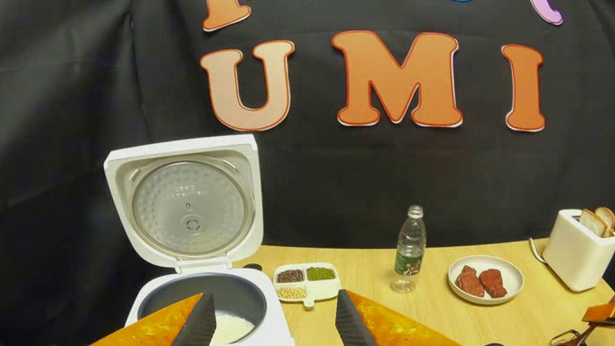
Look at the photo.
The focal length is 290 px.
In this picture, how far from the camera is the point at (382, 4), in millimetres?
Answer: Roughly 660 mm.
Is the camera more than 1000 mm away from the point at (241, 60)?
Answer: No
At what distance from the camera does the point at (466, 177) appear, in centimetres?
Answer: It's roughly 70.9 cm from the lens.
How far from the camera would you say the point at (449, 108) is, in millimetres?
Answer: The point at (449, 108) sits about 687 mm away.
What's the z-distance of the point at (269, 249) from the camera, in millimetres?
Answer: Roughly 845 mm.
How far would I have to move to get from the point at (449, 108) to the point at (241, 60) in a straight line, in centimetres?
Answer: Around 64.3 cm, point to point.
